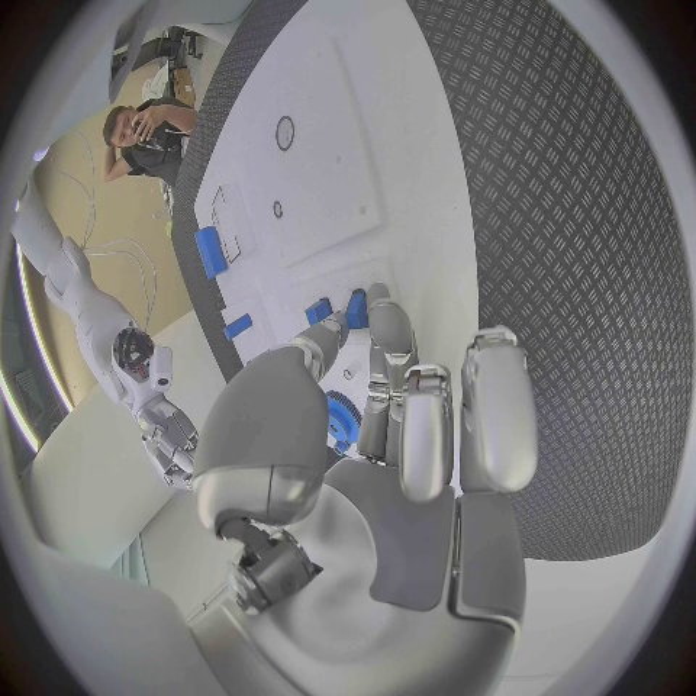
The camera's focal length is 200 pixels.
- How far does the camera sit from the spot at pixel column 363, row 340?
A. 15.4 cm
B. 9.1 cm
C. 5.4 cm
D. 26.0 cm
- A
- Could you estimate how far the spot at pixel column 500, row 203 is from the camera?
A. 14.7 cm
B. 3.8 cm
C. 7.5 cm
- C
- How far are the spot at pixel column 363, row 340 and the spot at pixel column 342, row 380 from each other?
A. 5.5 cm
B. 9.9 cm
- A
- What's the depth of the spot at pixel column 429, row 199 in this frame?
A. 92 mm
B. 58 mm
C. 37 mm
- A
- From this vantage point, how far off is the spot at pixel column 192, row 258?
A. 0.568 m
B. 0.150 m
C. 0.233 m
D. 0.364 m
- D
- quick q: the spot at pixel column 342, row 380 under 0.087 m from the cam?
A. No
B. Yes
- A
